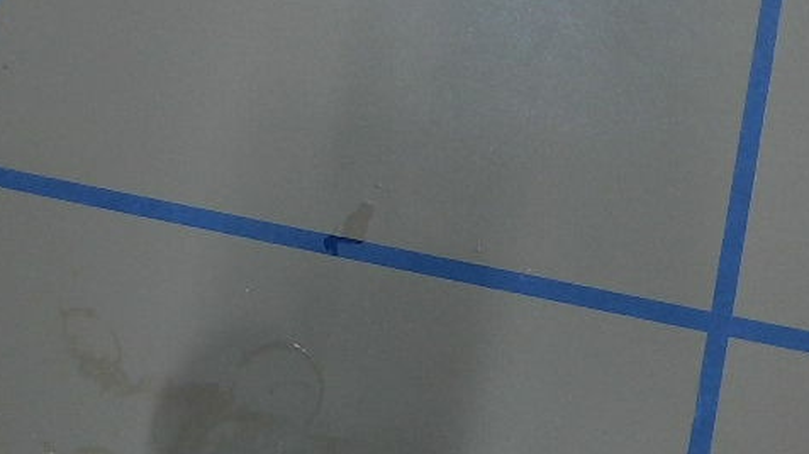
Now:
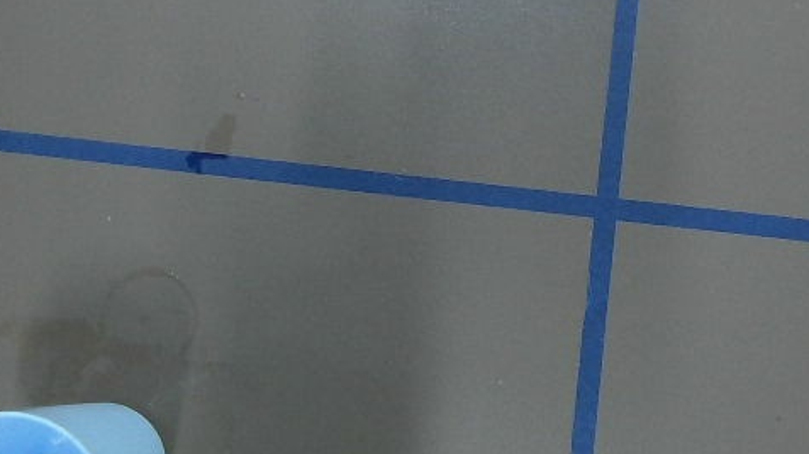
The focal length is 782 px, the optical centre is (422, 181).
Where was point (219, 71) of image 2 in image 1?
[360, 162]
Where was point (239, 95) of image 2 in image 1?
[378, 186]
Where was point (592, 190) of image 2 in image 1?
[707, 305]
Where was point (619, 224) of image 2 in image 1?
[731, 341]
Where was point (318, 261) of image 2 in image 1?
[440, 350]
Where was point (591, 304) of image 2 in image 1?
[699, 415]
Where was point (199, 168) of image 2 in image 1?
[335, 251]
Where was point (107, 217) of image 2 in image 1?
[245, 290]
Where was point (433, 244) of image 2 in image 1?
[551, 343]
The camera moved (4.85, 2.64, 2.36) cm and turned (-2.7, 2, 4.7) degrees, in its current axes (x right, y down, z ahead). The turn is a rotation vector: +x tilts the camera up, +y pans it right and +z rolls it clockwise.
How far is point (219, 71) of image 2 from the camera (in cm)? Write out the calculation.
In image 1: (360, 162)
Lens distortion: small
With the camera's turn undone = (360, 162) rotated by (2.7, -2, -4.7) degrees = (329, 131)
Parallax in x = 329 - 219 = 110 px
Pixels from centre = 329 - 422 = -93 px
Depth = (focal length · move right - pixels from centre · move ahead) / parallax = (782 · 4.85 - (-93) · 2.36) / 110 = (3792.7 - (-219.48)) / 110 = 4012.18 / 110 = 36.5 cm
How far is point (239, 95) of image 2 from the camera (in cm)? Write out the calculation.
In image 1: (378, 186)
Lens distortion: small
With the camera's turn undone = (378, 186) rotated by (2.7, -2, -4.7) degrees = (350, 154)
Parallax in x = 350 - 239 = 111 px
Pixels from centre = 350 - 422 = -72 px
Depth = (focal length · move right - pixels from centre · move ahead) / parallax = (782 · 4.85 - (-72) · 2.36) / 111 = (3792.7 - (-169.92)) / 111 = 3962.62 / 111 = 35.7 cm
